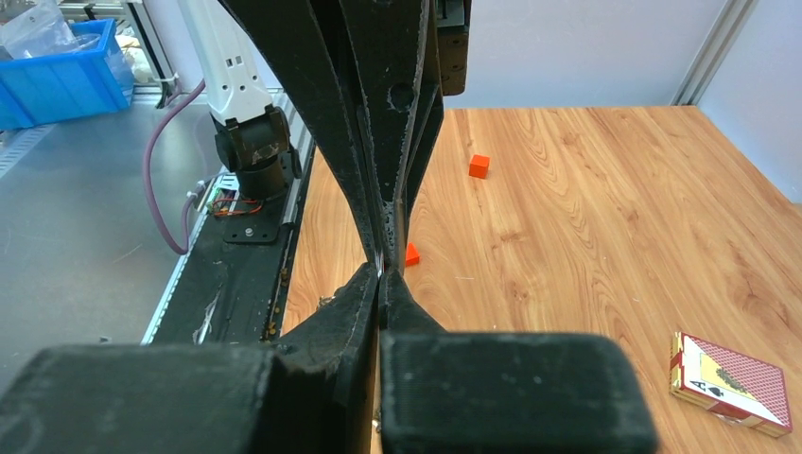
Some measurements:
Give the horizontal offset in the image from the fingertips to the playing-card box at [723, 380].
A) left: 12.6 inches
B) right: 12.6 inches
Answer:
B) right: 12.6 inches
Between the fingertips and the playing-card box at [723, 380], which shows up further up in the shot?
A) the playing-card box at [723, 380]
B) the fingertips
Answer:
B) the fingertips
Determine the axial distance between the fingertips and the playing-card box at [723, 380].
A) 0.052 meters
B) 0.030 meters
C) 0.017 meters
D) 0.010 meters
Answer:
A) 0.052 meters
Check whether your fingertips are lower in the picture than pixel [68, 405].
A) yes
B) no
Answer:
B) no
